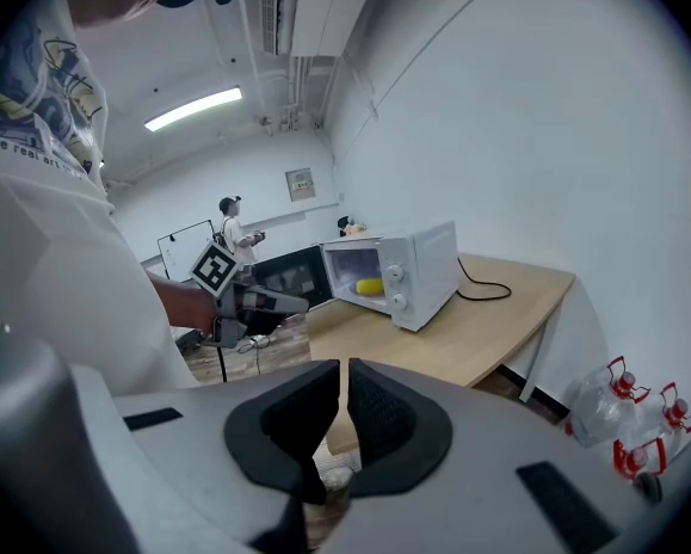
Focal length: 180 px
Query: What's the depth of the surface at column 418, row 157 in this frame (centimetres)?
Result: 110.9 centimetres
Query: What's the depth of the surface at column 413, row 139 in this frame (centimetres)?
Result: 107.6 centimetres
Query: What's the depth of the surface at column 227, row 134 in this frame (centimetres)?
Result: 217.5 centimetres
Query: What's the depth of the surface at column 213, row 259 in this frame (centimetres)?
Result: 22.7 centimetres
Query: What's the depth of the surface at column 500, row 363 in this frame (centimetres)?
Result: 28.7 centimetres
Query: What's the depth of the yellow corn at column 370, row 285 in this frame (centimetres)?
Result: 60.2 centimetres
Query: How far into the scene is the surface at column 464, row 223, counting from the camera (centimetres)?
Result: 95.0 centimetres
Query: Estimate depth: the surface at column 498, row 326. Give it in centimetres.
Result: 36.8 centimetres
